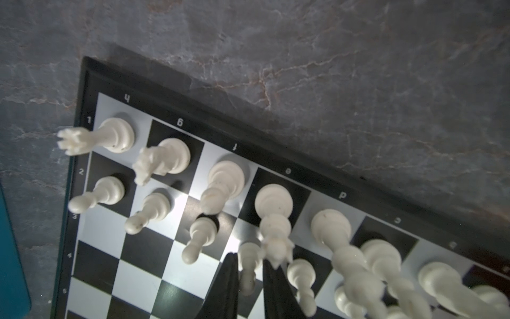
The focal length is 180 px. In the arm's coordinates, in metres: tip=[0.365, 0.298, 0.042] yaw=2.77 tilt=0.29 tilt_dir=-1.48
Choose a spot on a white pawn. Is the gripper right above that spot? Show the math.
White pawn: pixel (250, 259)
Going straight down, the gripper lands at: (247, 260)
Error right in the image ~ 0.002 m
Error up in the image ~ -0.002 m
Image right, in the arm's axes = (cos(yaw), sin(yaw)) = (cos(2.77), sin(2.77)) = (-0.932, 0.363)
Image up, in the arm's axes = (-sin(yaw), cos(yaw)) = (-0.363, -0.932)
Move = error right * image right + error up * image up = 0.002 * (-0.932, 0.363) + (-0.002) * (-0.363, -0.932) = (-0.001, 0.003) m
Goal = tip + move = (0.365, 0.298) + (-0.001, 0.003) = (0.364, 0.301) m
Distance to move = sqrt((-0.001)**2 + 0.003**2) = 0.003 m
Lined up (within 0.02 m)? 0.003 < 0.02, so yes
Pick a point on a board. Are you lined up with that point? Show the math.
Board: pixel (110, 262)
Going straight down, the gripper lands at: (247, 260)
Error right in the image ~ -0.096 m
Error up in the image ~ -0.023 m
Image right, in the arm's axes = (cos(yaw), sin(yaw)) = (cos(2.77), sin(2.77)) = (-0.932, 0.363)
Image up, in the arm's axes = (-sin(yaw), cos(yaw)) = (-0.363, -0.932)
Move = error right * image right + error up * image up = -0.096 * (-0.932, 0.363) + (-0.023) * (-0.363, -0.932) = (0.098, -0.013) m
Goal = tip + move = (0.365, 0.298) + (0.098, -0.013) = (0.463, 0.285) m
Distance to move = sqrt(0.098**2 + (-0.013)**2) = 0.099 m
Lined up (within 0.02 m)? 0.099 >= 0.02, so no
